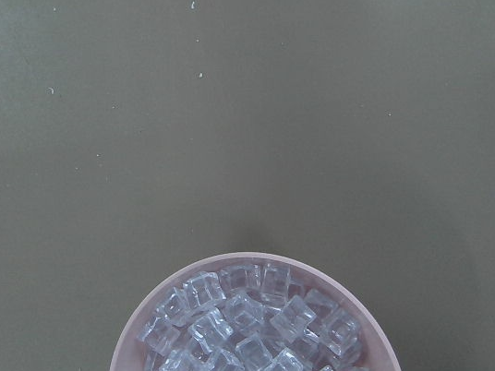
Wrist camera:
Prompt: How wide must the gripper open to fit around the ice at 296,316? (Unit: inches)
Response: 1.1 inches

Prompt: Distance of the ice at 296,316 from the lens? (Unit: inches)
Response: 12.4 inches

